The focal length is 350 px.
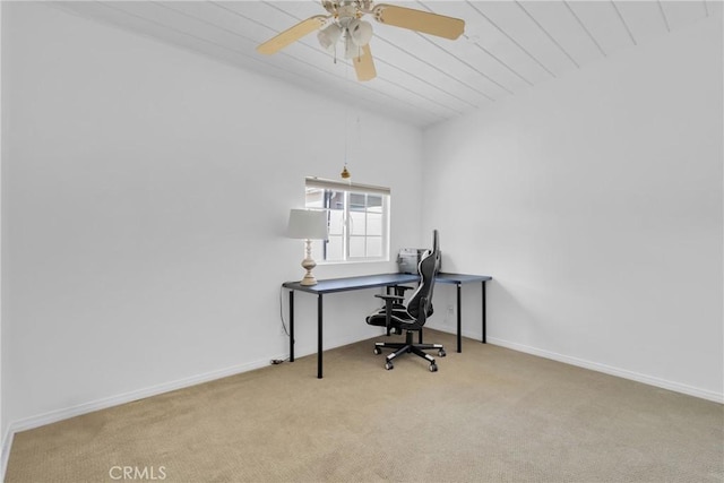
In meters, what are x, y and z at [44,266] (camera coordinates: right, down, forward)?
(-1.94, 0.15, 2.17)

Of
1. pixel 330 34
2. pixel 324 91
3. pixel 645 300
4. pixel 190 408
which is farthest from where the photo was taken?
pixel 324 91

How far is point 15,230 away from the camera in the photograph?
2.07 metres

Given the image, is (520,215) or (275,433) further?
(520,215)

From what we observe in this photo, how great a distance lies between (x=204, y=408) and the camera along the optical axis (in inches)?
92.1

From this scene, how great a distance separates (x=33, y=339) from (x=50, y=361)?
0.54 feet

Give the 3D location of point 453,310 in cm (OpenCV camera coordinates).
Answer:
(109, 83, 425)

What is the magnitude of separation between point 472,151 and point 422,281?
5.93 feet

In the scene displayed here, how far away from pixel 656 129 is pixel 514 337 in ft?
7.15

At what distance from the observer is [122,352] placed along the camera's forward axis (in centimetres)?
243

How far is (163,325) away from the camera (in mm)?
2592

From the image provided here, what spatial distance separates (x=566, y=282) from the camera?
127 inches

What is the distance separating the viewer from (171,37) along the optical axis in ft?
8.34

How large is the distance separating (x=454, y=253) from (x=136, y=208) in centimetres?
320

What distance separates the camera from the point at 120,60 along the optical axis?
2.42 m

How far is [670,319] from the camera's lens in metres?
2.65

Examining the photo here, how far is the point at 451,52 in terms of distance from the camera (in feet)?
9.04

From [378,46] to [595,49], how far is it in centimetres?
172

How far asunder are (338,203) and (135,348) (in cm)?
226

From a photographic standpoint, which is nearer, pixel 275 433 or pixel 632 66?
pixel 275 433

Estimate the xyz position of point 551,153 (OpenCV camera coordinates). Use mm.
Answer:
(1786, -832, 3342)

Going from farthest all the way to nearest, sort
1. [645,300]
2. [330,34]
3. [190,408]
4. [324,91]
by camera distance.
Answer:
[324,91] > [645,300] > [190,408] > [330,34]

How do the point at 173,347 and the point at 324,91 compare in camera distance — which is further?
the point at 324,91
